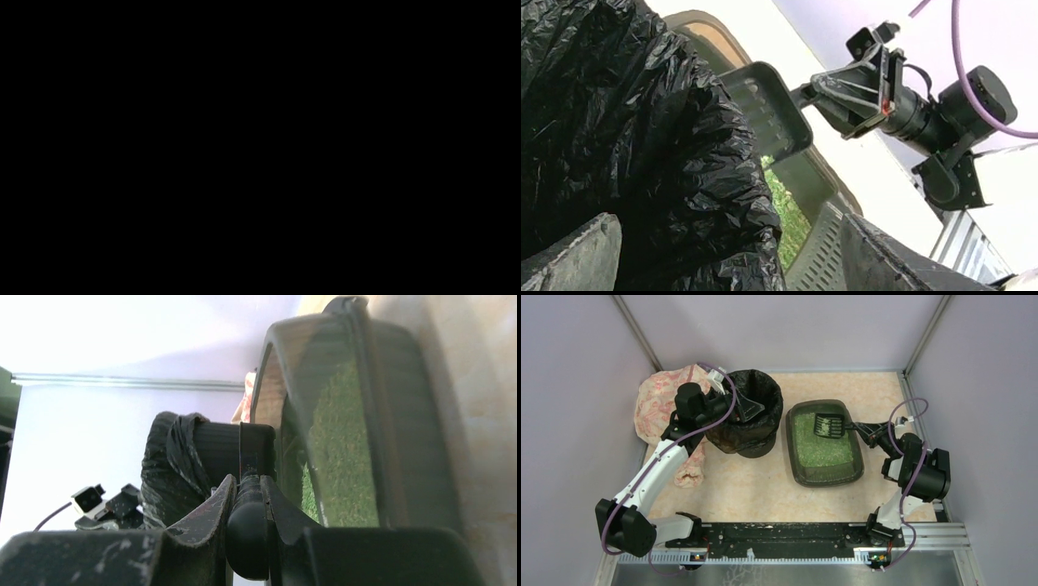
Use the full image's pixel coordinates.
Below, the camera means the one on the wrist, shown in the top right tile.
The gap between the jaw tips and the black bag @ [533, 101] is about 0.12 metres.
